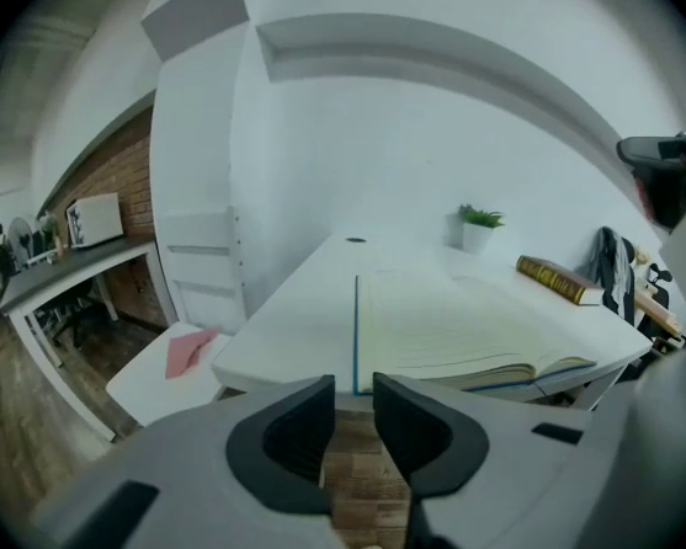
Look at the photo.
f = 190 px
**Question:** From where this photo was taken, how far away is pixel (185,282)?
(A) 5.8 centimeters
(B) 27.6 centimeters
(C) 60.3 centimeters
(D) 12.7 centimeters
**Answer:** C

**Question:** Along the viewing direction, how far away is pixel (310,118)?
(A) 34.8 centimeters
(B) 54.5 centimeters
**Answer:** B

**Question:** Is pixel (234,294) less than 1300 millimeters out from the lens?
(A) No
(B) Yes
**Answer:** B

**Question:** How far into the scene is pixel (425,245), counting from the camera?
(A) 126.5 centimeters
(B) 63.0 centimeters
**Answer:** B

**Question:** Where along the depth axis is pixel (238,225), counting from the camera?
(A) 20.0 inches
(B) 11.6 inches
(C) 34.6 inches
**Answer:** A

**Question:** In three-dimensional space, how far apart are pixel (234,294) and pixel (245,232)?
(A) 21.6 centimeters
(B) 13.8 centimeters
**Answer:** A

